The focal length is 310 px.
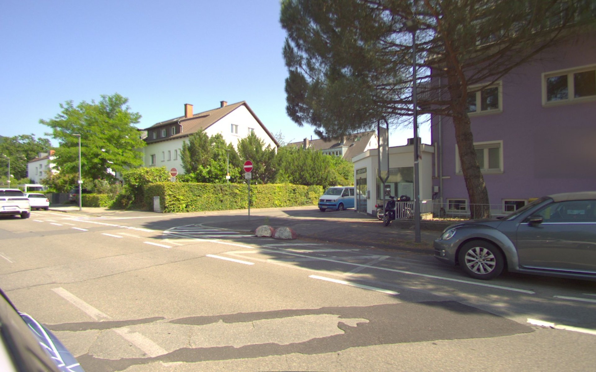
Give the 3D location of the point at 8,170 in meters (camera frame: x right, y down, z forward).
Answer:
(-67.91, -3.43, 73.77)

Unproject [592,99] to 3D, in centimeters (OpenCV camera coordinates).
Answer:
(1183, -329, 1224)

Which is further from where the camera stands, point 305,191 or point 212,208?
point 305,191

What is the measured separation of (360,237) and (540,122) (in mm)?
10152

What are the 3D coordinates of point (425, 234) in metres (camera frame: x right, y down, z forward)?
(4.19, 1.54, 9.83)

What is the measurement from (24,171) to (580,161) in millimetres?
95824

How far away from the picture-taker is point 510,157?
45.6 feet

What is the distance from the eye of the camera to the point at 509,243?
4929 mm

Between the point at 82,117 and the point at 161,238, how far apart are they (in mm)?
27560

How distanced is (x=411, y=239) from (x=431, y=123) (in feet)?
29.9

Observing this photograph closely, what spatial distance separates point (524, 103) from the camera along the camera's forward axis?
44.7ft

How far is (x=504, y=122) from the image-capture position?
552 inches

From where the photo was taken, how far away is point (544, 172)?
1317 cm

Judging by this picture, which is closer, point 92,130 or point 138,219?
point 138,219

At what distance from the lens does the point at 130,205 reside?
77.5 ft

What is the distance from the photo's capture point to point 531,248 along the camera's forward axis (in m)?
4.74

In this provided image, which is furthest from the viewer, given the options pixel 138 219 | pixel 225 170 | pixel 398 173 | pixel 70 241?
pixel 225 170

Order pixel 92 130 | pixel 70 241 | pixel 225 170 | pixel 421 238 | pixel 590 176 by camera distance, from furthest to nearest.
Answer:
pixel 92 130, pixel 225 170, pixel 590 176, pixel 70 241, pixel 421 238

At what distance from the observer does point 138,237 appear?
10433 millimetres

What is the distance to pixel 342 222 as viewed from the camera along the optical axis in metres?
15.2

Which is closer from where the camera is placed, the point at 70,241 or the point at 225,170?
the point at 70,241

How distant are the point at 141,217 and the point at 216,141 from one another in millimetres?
8455

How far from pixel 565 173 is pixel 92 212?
3135cm
